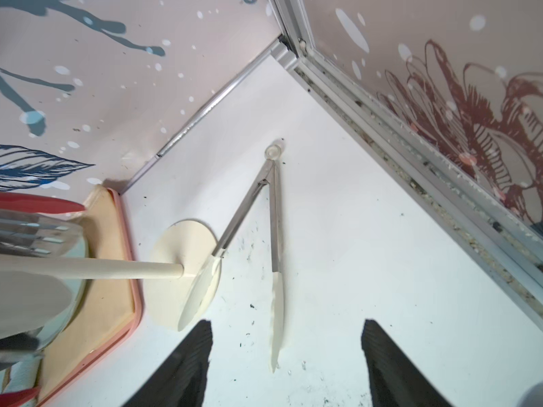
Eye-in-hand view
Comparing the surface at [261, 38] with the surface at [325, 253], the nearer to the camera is the surface at [325, 253].
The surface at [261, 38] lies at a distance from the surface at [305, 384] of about 50.2cm.
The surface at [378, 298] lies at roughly 22.7cm from the camera.
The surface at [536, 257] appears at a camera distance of 21.9cm.
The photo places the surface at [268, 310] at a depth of 27.4cm.
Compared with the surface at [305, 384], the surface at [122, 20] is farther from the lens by 10.2cm.
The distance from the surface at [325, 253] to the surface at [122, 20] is 41.3cm.
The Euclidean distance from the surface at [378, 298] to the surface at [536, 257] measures 16.7cm.
